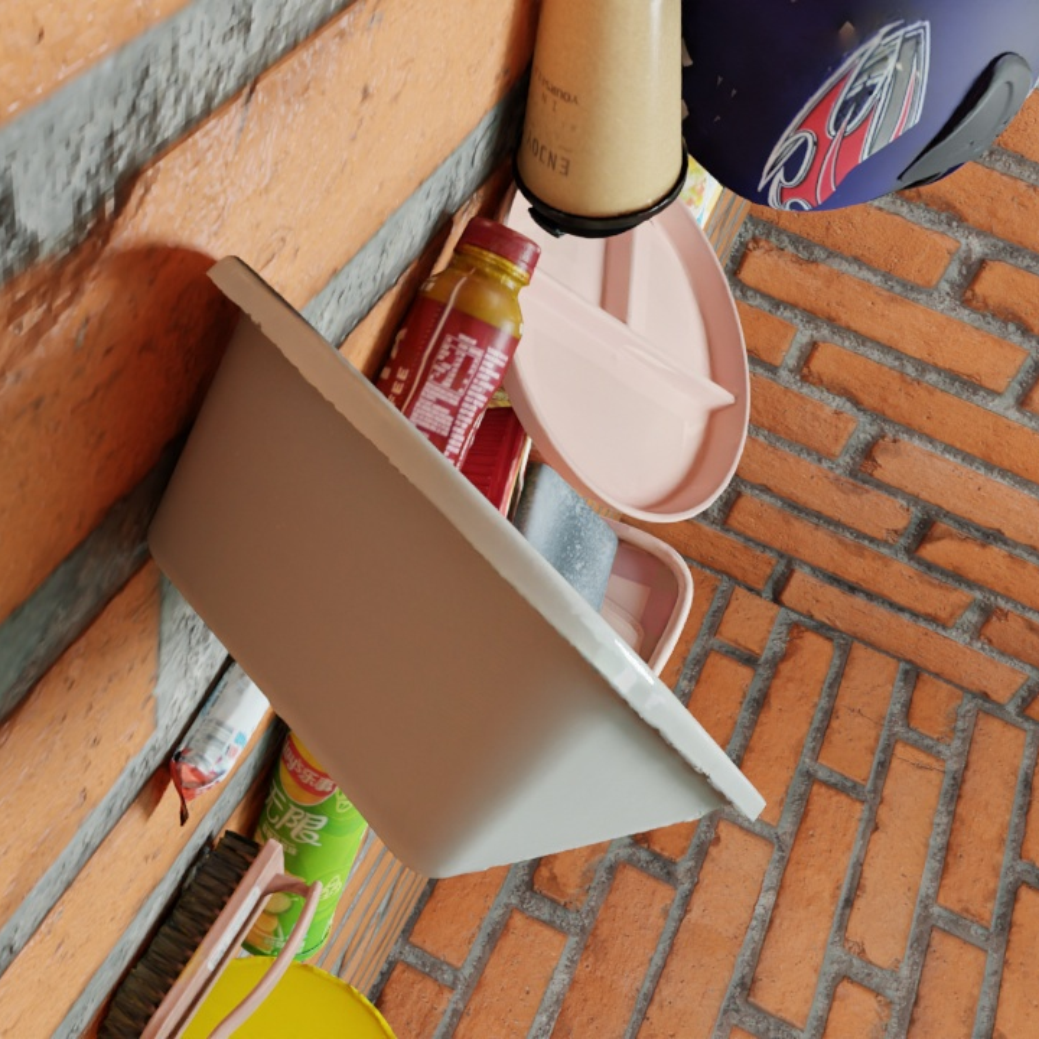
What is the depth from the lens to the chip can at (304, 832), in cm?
84.5
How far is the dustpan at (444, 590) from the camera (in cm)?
45.7
